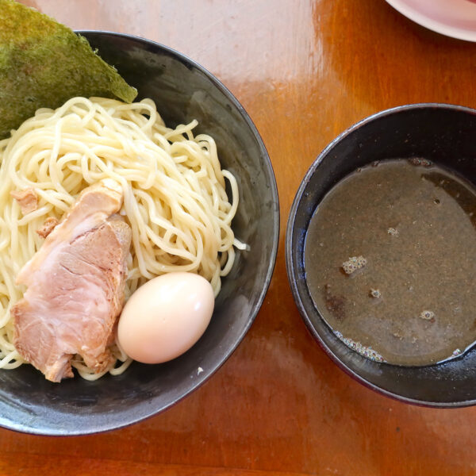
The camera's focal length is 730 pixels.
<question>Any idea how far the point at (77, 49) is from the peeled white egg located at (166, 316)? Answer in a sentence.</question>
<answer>The distance separating the point at (77, 49) and the peeled white egg located at (166, 316) is roughly 5.8 inches.</answer>
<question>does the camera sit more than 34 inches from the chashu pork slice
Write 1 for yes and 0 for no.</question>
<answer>0</answer>
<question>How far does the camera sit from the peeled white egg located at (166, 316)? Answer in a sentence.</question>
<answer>Relative to the camera, the peeled white egg located at (166, 316) sits at a depth of 14.3 inches.</answer>
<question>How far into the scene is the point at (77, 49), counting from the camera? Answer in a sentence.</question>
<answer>The range from the camera to the point at (77, 49) is 15.0 inches.</answer>
